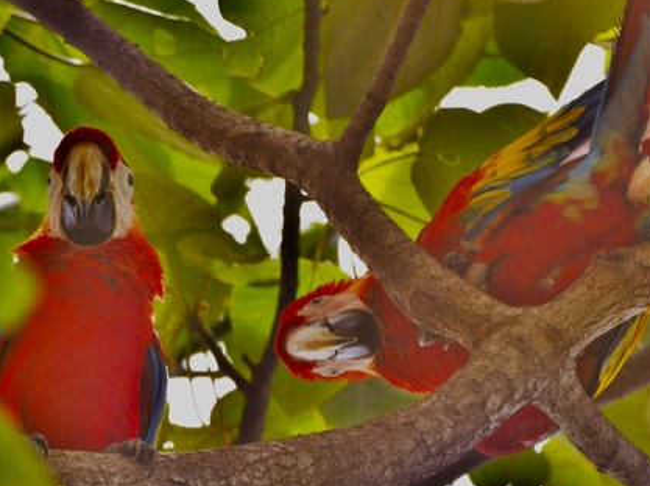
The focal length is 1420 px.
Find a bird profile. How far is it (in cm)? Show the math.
Pixel: (80, 313)
Endpoints: (67, 447), (98, 130)
Apparent span = √((98 - 67)² + (447 - 130)²) = 319 px
True span ≈ 31.5 cm
Depth = focal length × true span / apparent span = 1420 × 31.5 / 319 = 140.2 cm
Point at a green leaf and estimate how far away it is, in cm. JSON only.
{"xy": [566, 11], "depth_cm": 164.0}
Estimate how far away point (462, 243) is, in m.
1.45
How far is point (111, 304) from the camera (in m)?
1.40
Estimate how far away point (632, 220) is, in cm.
140.3
